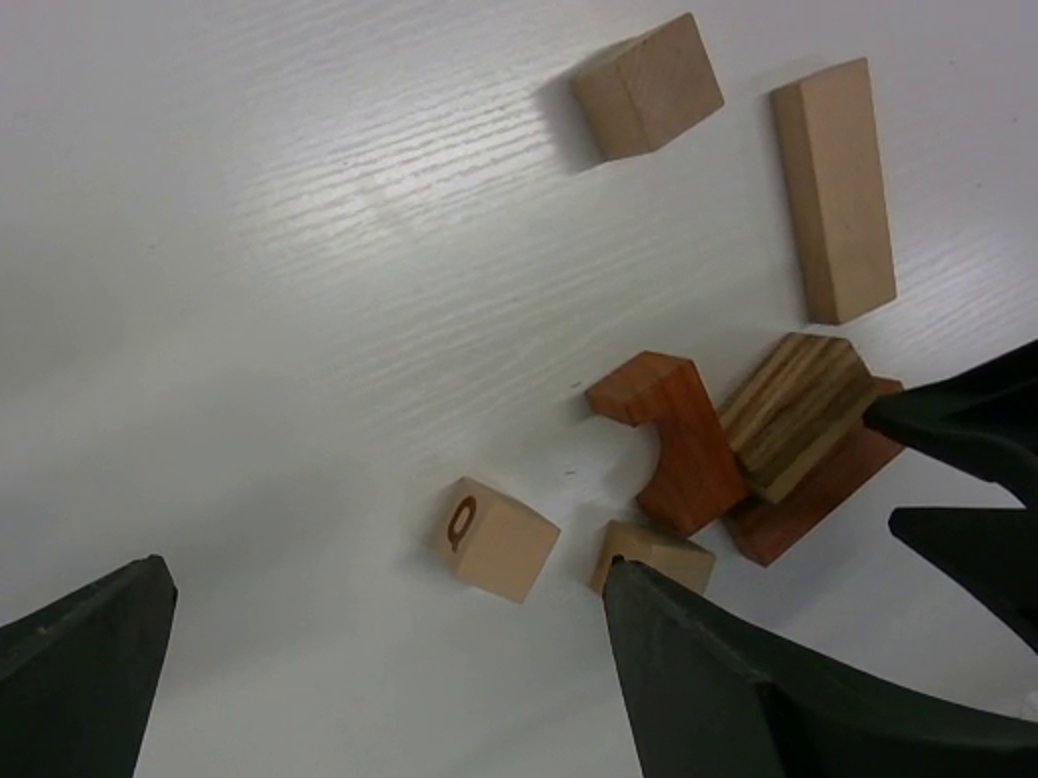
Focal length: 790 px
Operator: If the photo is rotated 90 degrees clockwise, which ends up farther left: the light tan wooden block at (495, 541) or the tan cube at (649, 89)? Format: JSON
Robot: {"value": "the light tan wooden block"}
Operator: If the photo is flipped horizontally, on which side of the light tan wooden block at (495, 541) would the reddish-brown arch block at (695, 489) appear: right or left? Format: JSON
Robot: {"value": "left"}
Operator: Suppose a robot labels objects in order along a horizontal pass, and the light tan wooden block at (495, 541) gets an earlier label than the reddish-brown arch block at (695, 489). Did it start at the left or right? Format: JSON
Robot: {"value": "left"}
